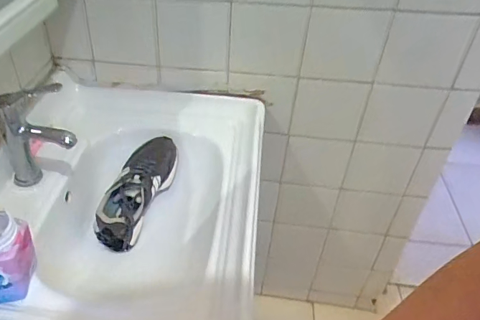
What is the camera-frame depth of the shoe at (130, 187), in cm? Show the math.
Edge pixels: (169, 137), (104, 245)
Actual size across the line of sight ≈ 26.0 cm
Size in the image = sqrt((169 - 104)^2 + (245 - 137)^2) = 126 px
Focal length ≈ 420 px
Distance from the camera = focal length * actual size / size in the image = 420 * 26.0 / 126 = 86.7 cm
